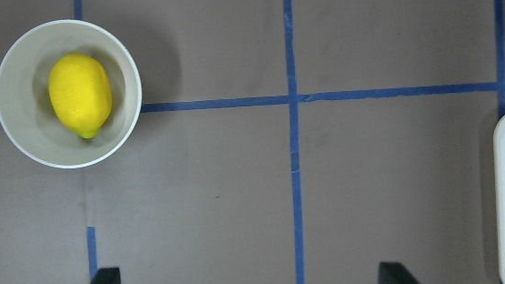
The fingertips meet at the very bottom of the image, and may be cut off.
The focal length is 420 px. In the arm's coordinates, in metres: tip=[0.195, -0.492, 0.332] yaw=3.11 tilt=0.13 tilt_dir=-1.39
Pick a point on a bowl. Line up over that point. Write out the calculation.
Bowl: at (30, 124)
Spot straight below the gripper: (237, 178)
Gap right in the image ≈ -0.228 m
Gap up in the image ≈ 0.069 m
Image right, in the arm's axes = (cos(yaw), sin(yaw)) = (cos(3.11), sin(3.11)) = (-1.000, 0.032)
Image up, in the arm's axes = (-sin(yaw), cos(yaw)) = (-0.032, -1.000)
Move = gap right * image right + gap up * image up = -0.228 * (-1.000, 0.032) + 0.069 * (-0.032, -1.000) = (0.226, -0.076) m
Target = tip + move = (0.195, -0.492) + (0.226, -0.076) = (0.421, -0.568) m
Length of the move = sqrt(0.226^2 + (-0.076)^2) = 0.238 m
Lined up before moving (within 0.02 m)? 0.238 >= 0.02, so no
